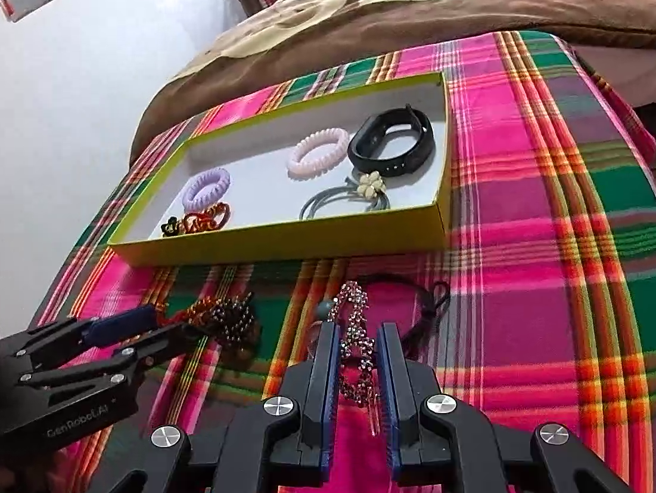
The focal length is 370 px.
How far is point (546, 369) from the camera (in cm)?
12.6
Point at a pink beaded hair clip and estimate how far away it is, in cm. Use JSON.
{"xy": [302, 165], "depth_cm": 27.2}
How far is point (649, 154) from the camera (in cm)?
36.0
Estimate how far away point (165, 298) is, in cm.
24.2
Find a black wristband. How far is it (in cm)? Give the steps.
Position in the image: (362, 147)
Endpoints: (348, 156), (433, 132)
Span in pixels = sqrt((433 - 348)^2 + (156 - 132)^2) = 88 px
True span: about 5.9 cm
Distance = focal length * true span / span in pixels = 370 * 5.9 / 88 = 24.8 cm
